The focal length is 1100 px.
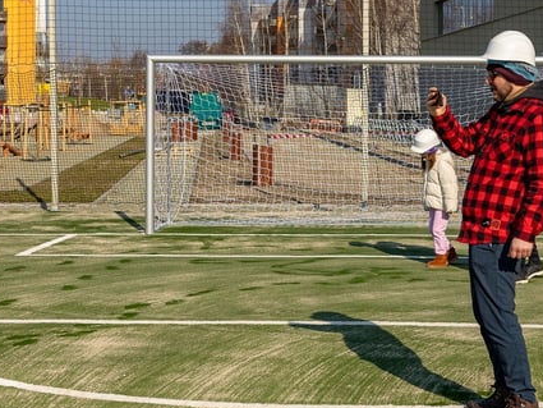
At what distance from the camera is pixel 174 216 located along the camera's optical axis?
16.4 metres

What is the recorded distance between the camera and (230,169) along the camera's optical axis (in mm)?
20344

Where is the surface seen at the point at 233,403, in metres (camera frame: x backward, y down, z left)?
(-6.23, 1.12, 0.21)

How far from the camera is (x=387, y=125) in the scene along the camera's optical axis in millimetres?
18582

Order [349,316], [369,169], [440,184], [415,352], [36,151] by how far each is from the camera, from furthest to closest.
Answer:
[36,151]
[369,169]
[440,184]
[349,316]
[415,352]

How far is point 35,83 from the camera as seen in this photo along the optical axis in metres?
22.8

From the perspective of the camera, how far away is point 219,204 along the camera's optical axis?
18234mm

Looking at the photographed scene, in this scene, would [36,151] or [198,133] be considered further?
[36,151]

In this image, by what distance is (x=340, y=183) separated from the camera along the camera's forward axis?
1904 centimetres

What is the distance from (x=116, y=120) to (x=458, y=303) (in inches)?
1574

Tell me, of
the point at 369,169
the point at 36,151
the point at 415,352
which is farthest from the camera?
the point at 36,151

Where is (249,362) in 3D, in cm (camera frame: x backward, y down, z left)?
(-719, 103, 14)

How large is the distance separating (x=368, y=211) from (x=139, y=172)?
987 centimetres

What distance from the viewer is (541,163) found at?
5.21 metres

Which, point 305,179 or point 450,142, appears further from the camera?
point 305,179

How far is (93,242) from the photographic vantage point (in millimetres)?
13857

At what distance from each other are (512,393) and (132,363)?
2.74 meters

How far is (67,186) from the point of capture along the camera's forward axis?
2271 cm

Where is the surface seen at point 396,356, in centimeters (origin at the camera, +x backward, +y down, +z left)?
(-727, 101, -83)

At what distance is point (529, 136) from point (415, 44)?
47.9 metres

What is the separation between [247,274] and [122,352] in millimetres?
3687

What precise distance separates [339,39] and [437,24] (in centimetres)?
1676

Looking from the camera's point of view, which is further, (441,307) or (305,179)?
(305,179)
